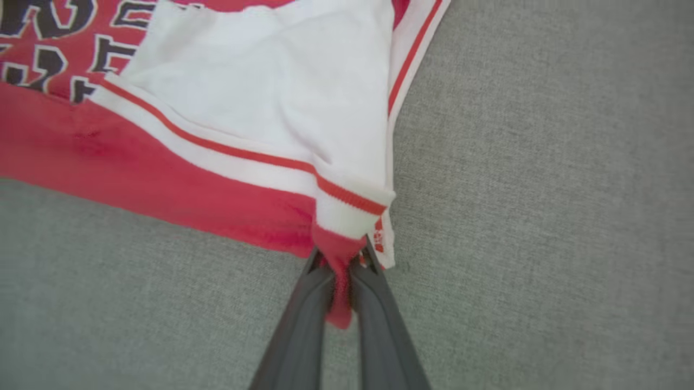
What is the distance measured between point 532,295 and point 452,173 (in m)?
0.067

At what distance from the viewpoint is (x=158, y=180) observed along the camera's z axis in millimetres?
131

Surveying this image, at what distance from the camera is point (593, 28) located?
0.143 metres

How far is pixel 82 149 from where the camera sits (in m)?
0.138

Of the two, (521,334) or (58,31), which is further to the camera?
(58,31)

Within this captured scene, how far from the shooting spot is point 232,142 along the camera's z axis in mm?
124

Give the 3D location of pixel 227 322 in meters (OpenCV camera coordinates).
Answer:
(-0.058, 0.052, 0.129)

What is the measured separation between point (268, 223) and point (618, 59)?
0.681 ft

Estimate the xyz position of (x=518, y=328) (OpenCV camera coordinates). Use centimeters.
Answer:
(7.8, 5.1, 12.0)

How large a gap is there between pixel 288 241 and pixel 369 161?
0.177ft

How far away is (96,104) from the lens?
5.26 inches

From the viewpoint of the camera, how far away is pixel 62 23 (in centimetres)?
16.0

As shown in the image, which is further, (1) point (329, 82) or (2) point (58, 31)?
(2) point (58, 31)

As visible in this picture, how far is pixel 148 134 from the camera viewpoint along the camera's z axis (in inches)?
5.03

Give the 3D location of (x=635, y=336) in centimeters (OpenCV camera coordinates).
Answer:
(13.3, 5.6, 11.5)

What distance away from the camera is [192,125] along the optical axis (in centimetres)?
12.6

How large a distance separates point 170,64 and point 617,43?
0.801 feet

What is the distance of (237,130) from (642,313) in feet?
0.681

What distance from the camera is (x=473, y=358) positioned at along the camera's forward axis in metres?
0.119

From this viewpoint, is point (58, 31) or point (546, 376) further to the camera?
point (58, 31)

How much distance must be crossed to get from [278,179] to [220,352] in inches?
3.45
